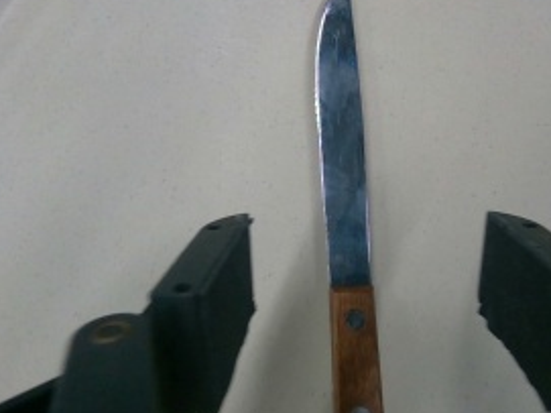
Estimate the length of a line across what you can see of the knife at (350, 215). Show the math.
True span ≈ 1.3 cm
Opposite edges: (325, 217), (366, 215)
Span in the image = √((366 - 325)² + (217 - 215)²) = 41 px
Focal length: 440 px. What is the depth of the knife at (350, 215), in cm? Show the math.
Distance from the camera = focal length × true span / span in the image = 440 × 1.3 / 41 = 14.0 cm
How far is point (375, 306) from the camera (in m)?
0.141
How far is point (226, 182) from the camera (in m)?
0.151
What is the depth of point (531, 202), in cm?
15.4
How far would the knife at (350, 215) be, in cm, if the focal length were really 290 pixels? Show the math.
Distance from the camera = focal length × true span / span in the image = 290 × 1.3 / 41 = 9.2 cm
